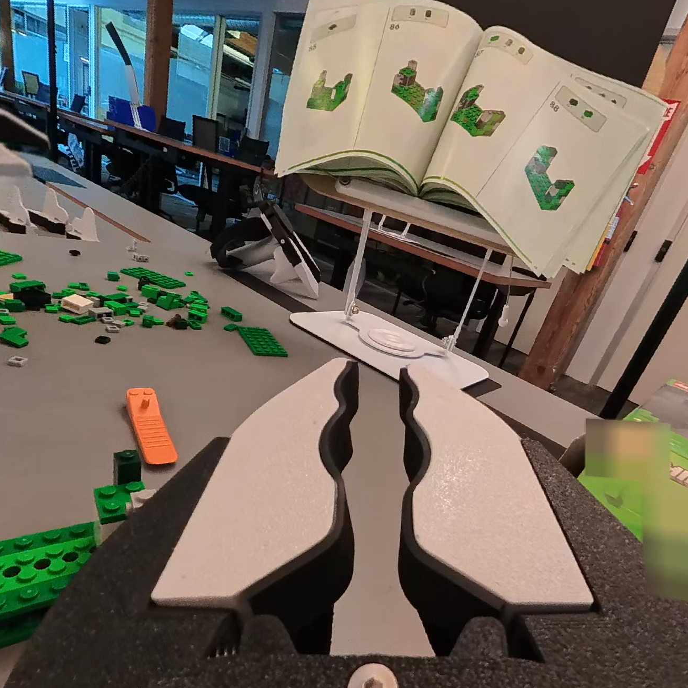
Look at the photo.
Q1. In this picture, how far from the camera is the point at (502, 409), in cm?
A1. Roughly 43.2 cm.

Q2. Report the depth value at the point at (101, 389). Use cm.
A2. The camera is 29.2 cm from the point at (101, 389).

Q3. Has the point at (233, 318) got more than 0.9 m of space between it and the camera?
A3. nope

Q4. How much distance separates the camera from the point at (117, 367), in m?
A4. It's 0.325 m away.

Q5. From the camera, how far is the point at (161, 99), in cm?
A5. That's 505.1 cm.

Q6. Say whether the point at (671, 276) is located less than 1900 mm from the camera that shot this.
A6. nope

